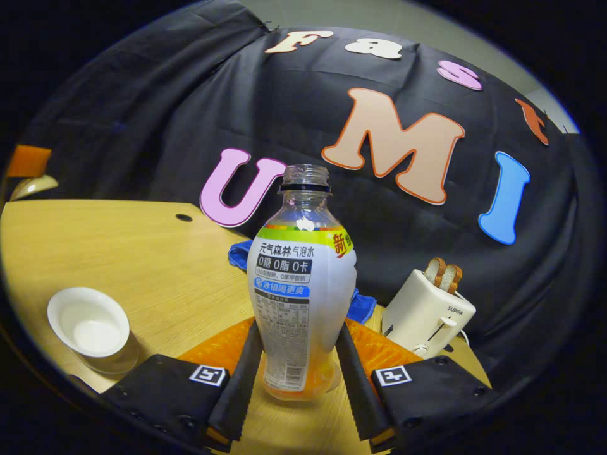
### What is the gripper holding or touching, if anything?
A plastic drink bottle

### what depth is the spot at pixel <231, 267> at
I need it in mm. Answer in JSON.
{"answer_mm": 452}

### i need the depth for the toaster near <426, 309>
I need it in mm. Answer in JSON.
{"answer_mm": 269}

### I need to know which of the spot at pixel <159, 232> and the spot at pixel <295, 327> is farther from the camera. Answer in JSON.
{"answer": "spot at pixel <159, 232>"}

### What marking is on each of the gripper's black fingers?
A black-and-white square marker

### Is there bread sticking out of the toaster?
Yes, there is

